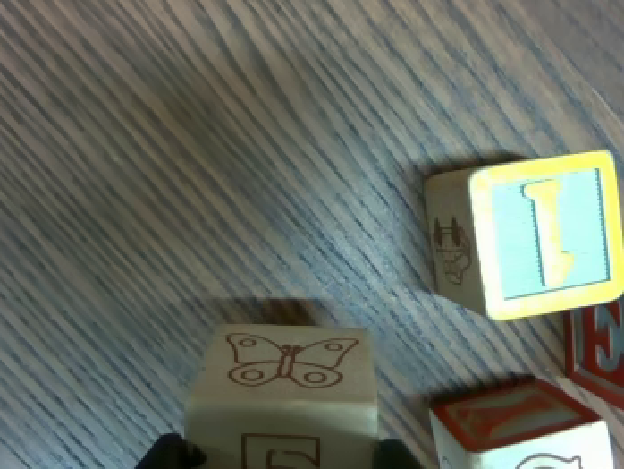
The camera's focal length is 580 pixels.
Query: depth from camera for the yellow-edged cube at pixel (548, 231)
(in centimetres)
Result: About 11.3 centimeters
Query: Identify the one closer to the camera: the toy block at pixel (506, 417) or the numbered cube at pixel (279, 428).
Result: The numbered cube
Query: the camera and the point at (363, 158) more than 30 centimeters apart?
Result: Nope
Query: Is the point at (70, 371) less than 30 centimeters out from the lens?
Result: Yep
